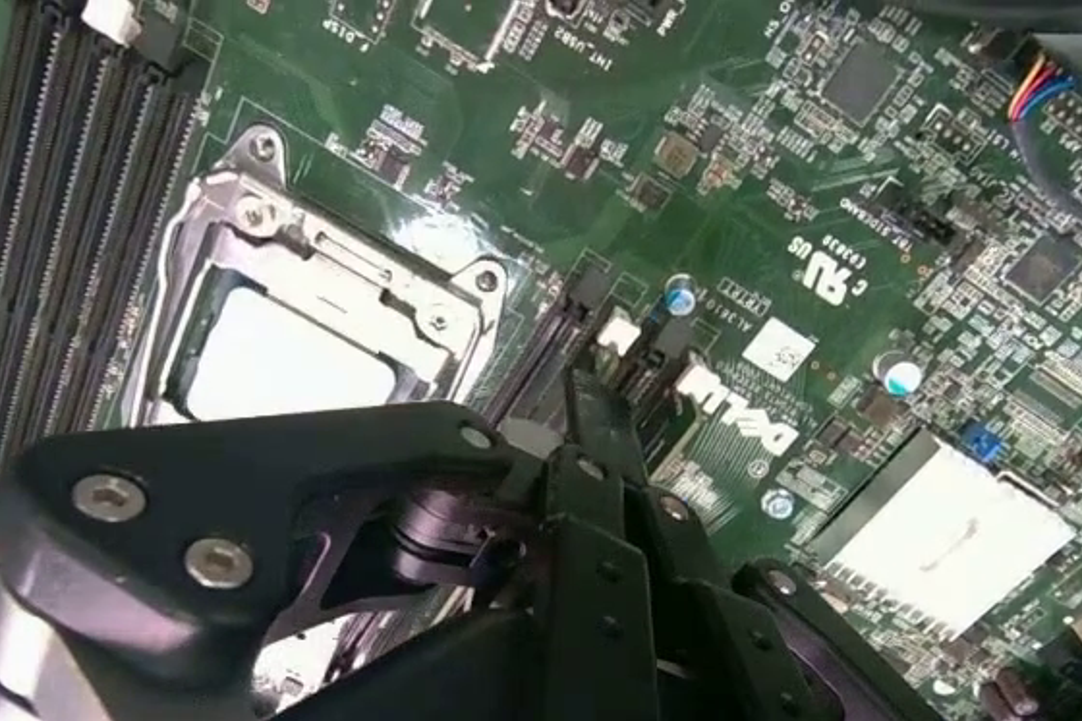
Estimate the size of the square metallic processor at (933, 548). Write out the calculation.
Actual size ≈ 4.0 cm
Edges: (886, 597), (1000, 479)
Size in pixels = sqrt((1000 - 886)^2 + (597 - 479)^2) = 164 px
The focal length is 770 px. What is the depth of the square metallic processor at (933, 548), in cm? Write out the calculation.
Distance from the camera = focal length * actual size / size in pixels = 770 * 4.0 / 164 = 18.8 cm
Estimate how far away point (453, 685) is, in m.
0.078
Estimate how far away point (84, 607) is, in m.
0.069
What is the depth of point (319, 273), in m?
0.172
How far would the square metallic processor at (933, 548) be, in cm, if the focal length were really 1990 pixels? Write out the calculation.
Distance from the camera = focal length * actual size / size in pixels = 1990 * 4.0 / 164 = 48.5 cm
